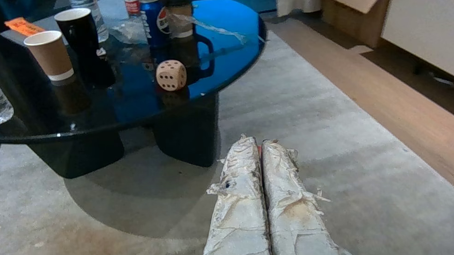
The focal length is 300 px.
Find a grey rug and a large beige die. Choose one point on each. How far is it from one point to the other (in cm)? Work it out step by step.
Grey rug: pixel (85, 242), depth ~ 88.2 cm
Large beige die: pixel (171, 72), depth ~ 62.3 cm
Offset in the image plane ~ 52.2 cm
Depth offset = 88.2 - 62.3 = 25.9 cm
Straight-line distance = sqrt(offset in the image plane**2 + depth offset**2) = sqrt(52.2**2 + 25.9**2) = 58.3 cm
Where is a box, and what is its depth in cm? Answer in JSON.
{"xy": [356, 15], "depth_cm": 170.9}
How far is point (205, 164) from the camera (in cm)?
107.7
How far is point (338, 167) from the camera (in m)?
1.016
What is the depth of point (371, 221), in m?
0.860
